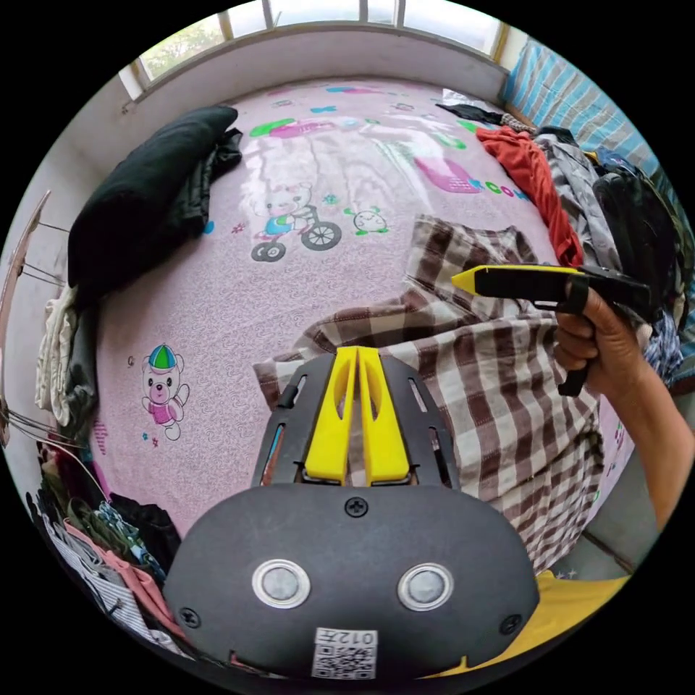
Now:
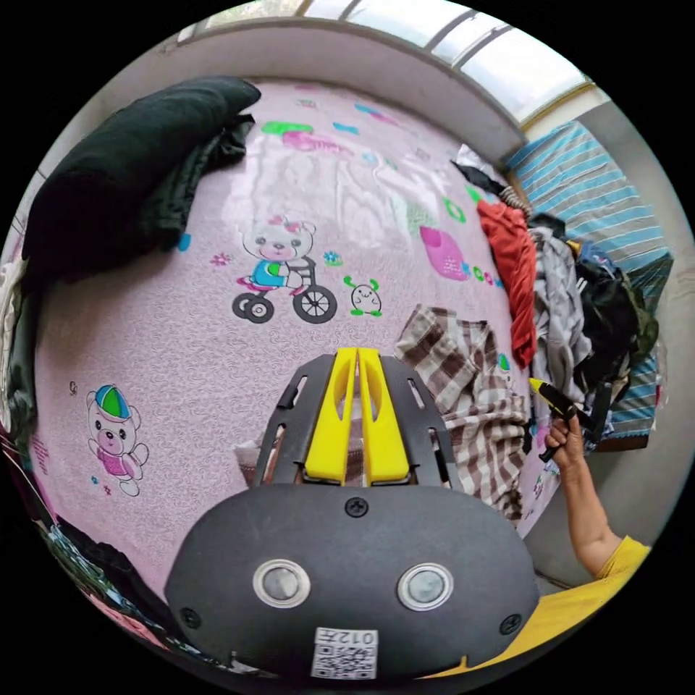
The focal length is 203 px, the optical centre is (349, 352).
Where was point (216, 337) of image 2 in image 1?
[241, 281]
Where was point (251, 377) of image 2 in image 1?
[271, 304]
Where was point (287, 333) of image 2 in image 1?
[299, 262]
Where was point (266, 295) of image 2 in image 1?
[278, 240]
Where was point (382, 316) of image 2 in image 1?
[389, 232]
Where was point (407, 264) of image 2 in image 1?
[407, 188]
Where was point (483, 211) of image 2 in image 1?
[481, 135]
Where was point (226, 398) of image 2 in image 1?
[252, 325]
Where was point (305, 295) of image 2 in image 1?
[312, 231]
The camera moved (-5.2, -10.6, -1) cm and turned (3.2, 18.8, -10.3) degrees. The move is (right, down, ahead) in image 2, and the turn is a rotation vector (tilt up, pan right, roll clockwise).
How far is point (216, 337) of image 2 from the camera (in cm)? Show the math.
Match in image 1: (241, 281)
Lens distortion: too large to triangulate
Depth: about 21.7 cm
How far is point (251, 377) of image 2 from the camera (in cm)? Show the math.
Match in image 1: (271, 304)
Lens distortion: too large to triangulate
Depth: about 22.6 cm
